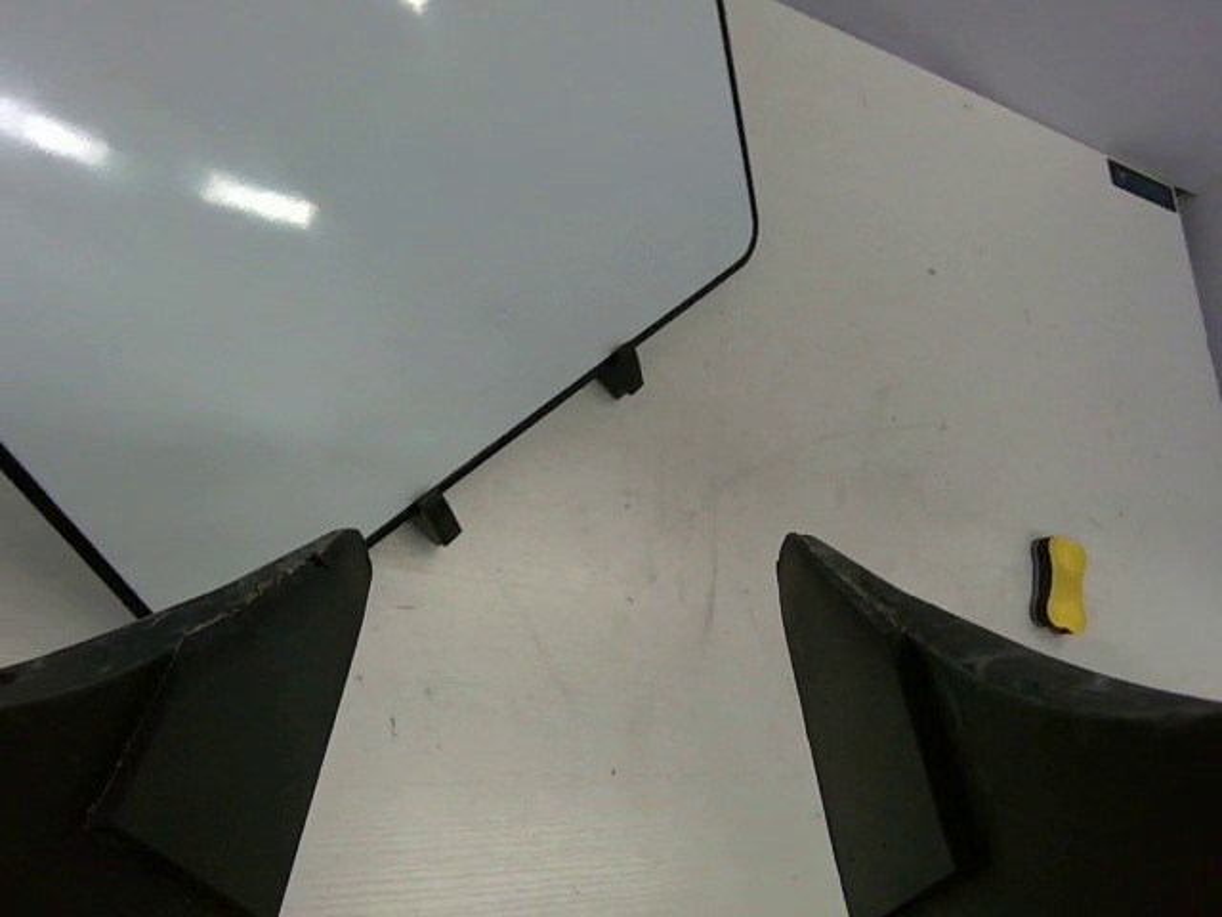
Q: Would a gripper nudging the yellow eraser straight to the image's closest side edge push it right or left? Return JSON.
A: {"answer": "right"}
Q: If the robot turned its wrist camera as little as possible so that the yellow eraser ended up dead centre, would it turn right or left? Return JSON.
A: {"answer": "right"}
